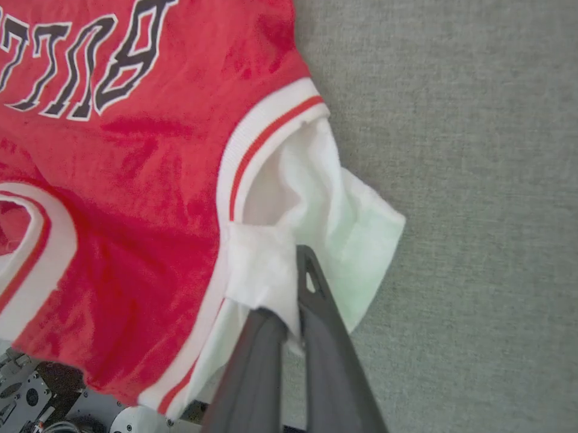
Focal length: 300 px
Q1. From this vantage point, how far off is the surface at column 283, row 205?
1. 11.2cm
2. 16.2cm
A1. 1.

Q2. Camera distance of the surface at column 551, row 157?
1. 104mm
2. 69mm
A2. 1.

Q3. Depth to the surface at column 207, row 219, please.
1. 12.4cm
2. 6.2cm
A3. 1.

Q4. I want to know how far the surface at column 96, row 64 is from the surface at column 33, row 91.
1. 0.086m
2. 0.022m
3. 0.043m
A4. 3.

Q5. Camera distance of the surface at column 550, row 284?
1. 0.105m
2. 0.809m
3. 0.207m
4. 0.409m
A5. 1.

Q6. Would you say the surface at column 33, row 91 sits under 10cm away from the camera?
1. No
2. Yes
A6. 1.

